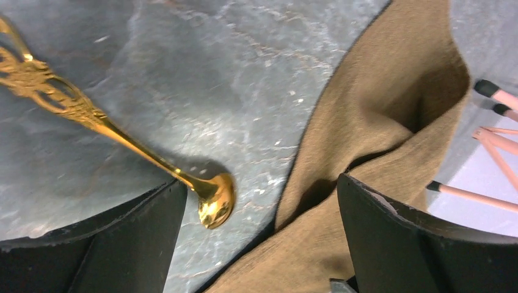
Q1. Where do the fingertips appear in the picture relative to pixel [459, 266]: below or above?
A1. above

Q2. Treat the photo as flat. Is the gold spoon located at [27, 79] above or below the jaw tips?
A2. above

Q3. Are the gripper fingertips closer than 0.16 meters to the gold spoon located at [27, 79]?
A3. yes

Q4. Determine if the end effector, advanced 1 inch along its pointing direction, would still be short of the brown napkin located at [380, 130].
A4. yes

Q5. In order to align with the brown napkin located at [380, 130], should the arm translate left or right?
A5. right

